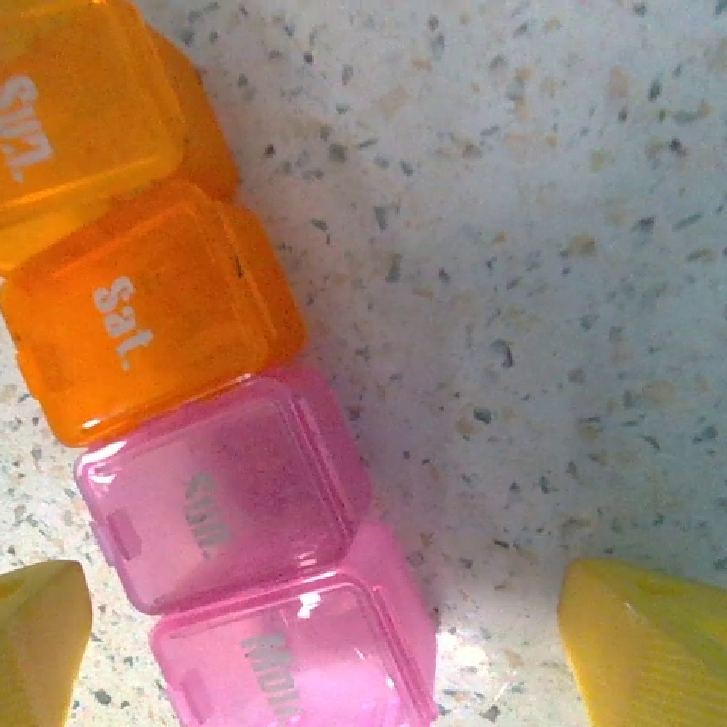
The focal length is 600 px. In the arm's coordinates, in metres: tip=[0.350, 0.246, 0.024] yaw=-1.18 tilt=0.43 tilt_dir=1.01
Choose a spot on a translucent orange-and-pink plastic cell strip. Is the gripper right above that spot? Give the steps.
Translucent orange-and-pink plastic cell strip: at (153, 326)
Where the gripper would land: (323, 589)
Offset right in the image ≈ -0.022 m
Offset up in the image ≈ 0.041 m
Image right, in the arm's axes = (cos(yaw), sin(yaw)) = (cos(-1.18), sin(-1.18)) = (0.381, -0.925)
Image up, in the arm's axes = (-sin(yaw), cos(yaw)) = (0.925, 0.381)
Move = offset right · image right + offset up · image up = -0.022 · (0.381, -0.925) + 0.041 · (0.925, 0.381) = (0.030, 0.036) m
New position = tip + move = (0.350, 0.246) + (0.030, 0.036) = (0.380, 0.282) m
Length of the move = √(0.030² + 0.036²) = 0.047 m
Lined up (within 0.02 m)? 0.047 ≥ 0.02, so no
